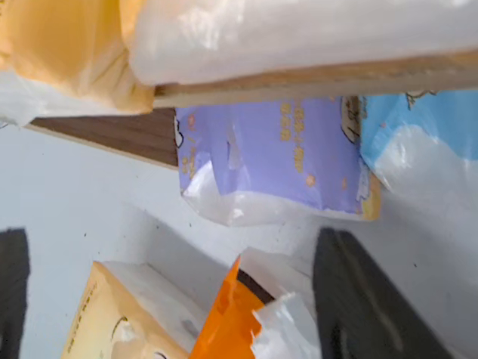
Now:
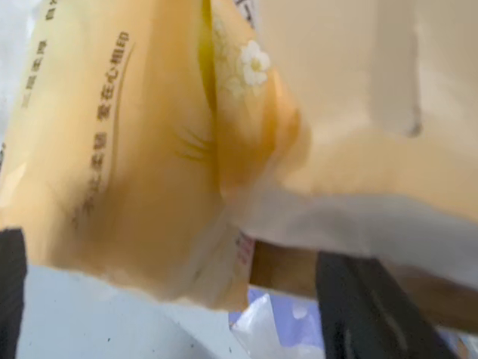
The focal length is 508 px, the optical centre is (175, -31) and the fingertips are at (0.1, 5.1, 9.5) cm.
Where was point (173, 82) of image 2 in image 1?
out of view
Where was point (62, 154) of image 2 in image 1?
out of view
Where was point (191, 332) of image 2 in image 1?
[156, 216]
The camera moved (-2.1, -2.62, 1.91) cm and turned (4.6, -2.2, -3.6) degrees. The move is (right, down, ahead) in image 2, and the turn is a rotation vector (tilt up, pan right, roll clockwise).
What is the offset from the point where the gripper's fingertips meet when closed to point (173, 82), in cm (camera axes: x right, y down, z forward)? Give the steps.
Match in image 1: out of view, so can't triangulate
Estimated depth: about 10.4 cm
Right of the camera = (x - centre x) * depth / focal length = (173 - 175) * 10.4 / 508 = 0.0 cm
Down from the camera = (y - centre y) * depth / focal length = (82 - (-31)) * 10.4 / 508 = 2.3 cm
From the fingertips = (right, down, depth) - fingertips = (0.0, 2.3, 10.4) - (0.1, 5.1, 9.5) = (-0.1, -2.8, 0.9) cm
Between the fingers? no
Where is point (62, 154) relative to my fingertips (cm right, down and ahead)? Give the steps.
Match in image 1: out of view, so can't triangulate
Estimated depth: about 10.7 cm
Right of the camera: about -2.4 cm
Down from the camera: about 3.6 cm
From the fingertips = (right, down, depth) - fingertips = (-2.4, 3.6, 10.7) - (0.1, 5.1, 9.5) = (-2.5, -1.5, 1.2) cm
Between the fingers? no
